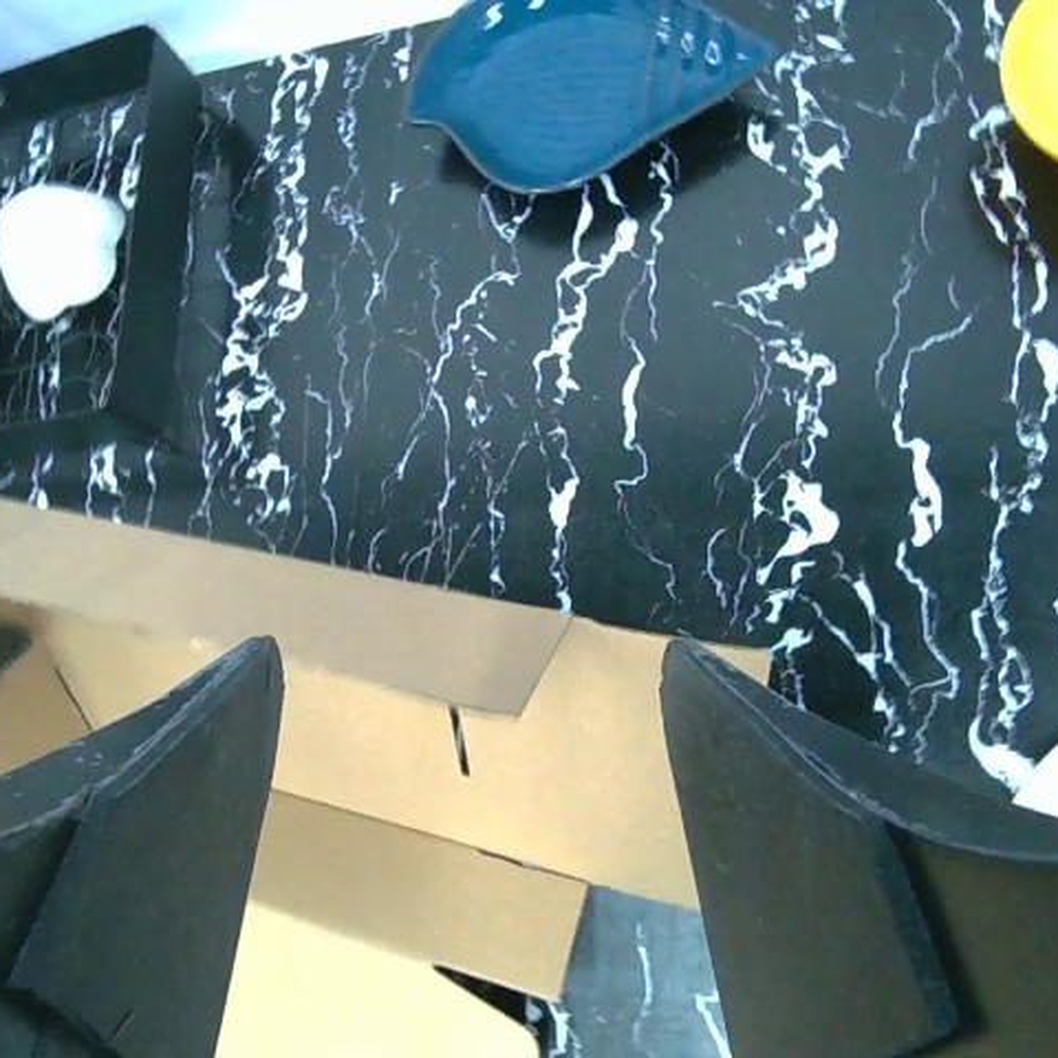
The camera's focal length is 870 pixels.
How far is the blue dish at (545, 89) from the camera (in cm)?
52.8
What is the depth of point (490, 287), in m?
0.517
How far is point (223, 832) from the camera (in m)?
0.115
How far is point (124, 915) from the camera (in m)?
0.084
